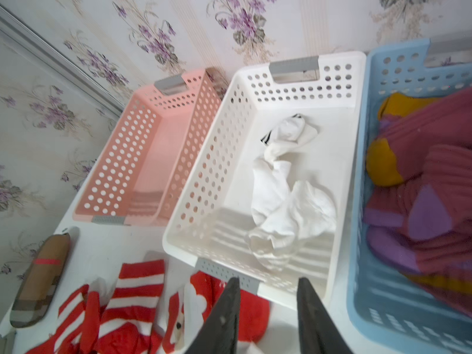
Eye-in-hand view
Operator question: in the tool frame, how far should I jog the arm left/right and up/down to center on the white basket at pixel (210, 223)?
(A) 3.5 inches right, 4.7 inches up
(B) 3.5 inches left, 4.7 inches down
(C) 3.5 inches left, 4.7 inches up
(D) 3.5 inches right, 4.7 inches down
B
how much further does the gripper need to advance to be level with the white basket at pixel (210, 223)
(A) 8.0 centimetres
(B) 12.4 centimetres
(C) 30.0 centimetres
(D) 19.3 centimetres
D
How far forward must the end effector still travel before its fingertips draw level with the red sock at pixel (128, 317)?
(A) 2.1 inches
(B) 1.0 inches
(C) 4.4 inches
C
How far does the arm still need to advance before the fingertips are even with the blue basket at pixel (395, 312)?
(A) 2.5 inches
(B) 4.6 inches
A
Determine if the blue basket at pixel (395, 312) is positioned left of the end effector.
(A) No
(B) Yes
A
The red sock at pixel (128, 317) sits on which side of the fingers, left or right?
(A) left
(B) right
A
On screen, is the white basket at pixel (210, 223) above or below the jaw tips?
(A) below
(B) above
B
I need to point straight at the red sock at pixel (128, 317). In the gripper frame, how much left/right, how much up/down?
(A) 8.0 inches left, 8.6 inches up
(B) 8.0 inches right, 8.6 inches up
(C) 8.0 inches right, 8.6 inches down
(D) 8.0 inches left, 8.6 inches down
D
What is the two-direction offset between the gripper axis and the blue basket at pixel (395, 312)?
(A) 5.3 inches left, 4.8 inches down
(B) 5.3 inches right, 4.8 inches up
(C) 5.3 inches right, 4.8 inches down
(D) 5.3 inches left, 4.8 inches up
C
